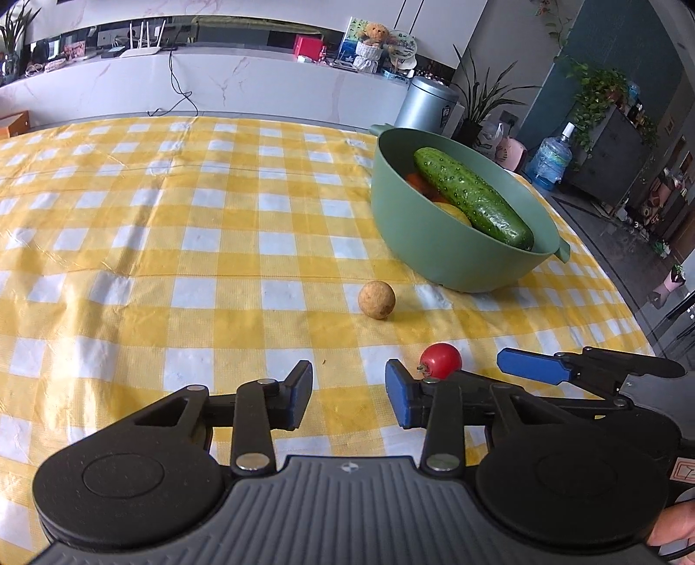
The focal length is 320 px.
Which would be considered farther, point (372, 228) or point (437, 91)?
point (437, 91)

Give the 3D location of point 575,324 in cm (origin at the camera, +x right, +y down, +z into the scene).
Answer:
(27.1, 4.1, 31.8)

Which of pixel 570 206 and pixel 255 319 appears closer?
pixel 255 319

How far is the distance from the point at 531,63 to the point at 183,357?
2.621 meters

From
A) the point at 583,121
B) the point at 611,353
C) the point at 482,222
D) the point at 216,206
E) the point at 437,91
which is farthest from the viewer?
the point at 583,121

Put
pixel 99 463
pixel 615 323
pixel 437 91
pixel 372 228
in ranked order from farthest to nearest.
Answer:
1. pixel 437 91
2. pixel 615 323
3. pixel 372 228
4. pixel 99 463

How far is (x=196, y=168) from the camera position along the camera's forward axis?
0.981 feet

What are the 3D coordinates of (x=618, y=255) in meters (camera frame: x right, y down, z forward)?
(2.162, -0.283, 1.918)

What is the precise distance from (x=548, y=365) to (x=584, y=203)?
3258 mm

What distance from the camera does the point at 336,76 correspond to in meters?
1.362

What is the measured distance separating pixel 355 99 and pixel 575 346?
1.610m

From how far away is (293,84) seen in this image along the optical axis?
4.414ft

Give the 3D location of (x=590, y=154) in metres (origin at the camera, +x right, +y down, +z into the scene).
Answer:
(2.014, -1.141, 1.970)

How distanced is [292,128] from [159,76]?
4.277ft

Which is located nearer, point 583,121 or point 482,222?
point 482,222

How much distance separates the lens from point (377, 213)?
273 mm

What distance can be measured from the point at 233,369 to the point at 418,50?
80.59 inches

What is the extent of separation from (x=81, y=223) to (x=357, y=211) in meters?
0.271

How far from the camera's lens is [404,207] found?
23.3 centimetres

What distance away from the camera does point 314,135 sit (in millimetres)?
425

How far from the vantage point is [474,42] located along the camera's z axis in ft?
4.876

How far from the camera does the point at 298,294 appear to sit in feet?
0.764

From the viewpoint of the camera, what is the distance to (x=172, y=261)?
0.216 metres
